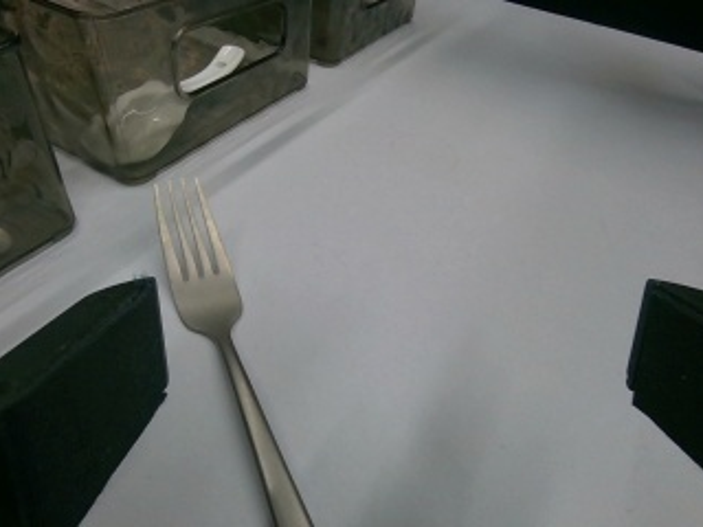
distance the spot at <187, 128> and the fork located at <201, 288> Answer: 95 millimeters
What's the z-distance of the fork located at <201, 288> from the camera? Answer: 184 millimeters
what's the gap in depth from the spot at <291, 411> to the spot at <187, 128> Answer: 80 millimeters
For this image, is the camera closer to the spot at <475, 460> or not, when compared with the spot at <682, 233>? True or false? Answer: true
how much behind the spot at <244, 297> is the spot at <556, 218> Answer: 61 millimeters
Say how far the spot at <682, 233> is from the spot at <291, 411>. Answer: 226 millimeters
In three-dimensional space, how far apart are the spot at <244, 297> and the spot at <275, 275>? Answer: 17 millimeters
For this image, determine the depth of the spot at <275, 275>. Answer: 197 millimeters
